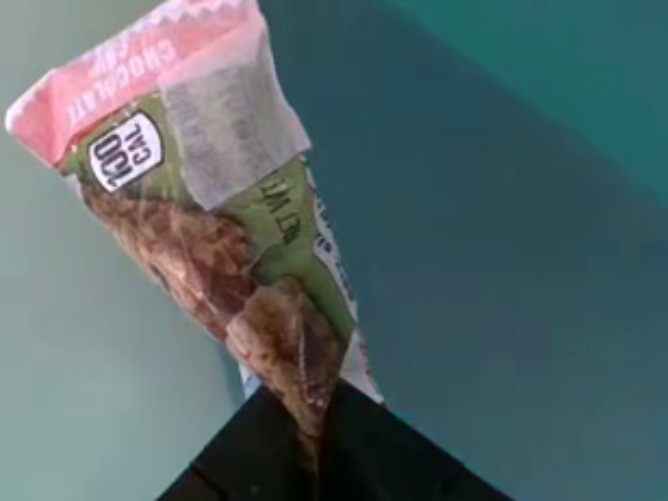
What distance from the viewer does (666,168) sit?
13.8cm

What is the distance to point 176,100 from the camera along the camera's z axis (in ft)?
0.284

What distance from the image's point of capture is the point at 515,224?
137 millimetres

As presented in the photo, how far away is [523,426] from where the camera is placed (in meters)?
0.147

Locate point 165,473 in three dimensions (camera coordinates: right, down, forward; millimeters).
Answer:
(-35, 47, 142)

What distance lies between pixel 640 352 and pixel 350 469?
8.9 cm

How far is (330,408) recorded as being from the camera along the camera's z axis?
0.304ft

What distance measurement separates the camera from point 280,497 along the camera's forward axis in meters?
0.069

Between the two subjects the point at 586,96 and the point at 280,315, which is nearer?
the point at 280,315

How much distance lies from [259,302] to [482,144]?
6.1 cm

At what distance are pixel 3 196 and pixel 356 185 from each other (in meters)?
0.066

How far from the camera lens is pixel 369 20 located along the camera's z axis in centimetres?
12.6

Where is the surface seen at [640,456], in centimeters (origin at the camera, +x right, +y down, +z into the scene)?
(6.1, 4.2, 15.1)

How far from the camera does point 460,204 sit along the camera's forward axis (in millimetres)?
135

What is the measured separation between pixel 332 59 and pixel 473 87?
2.5 cm

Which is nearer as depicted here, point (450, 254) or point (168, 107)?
point (168, 107)
